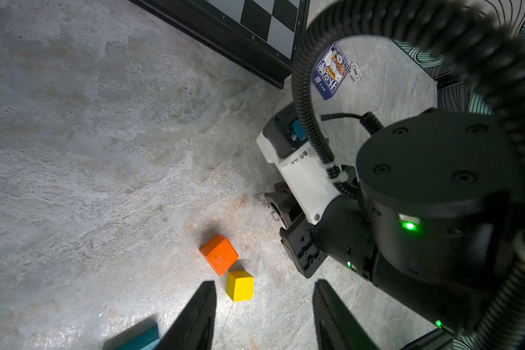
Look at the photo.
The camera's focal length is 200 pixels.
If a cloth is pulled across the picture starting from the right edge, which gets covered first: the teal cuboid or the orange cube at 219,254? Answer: the orange cube
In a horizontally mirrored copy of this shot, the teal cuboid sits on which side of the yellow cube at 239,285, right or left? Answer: right
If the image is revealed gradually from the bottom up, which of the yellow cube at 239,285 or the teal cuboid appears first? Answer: the teal cuboid
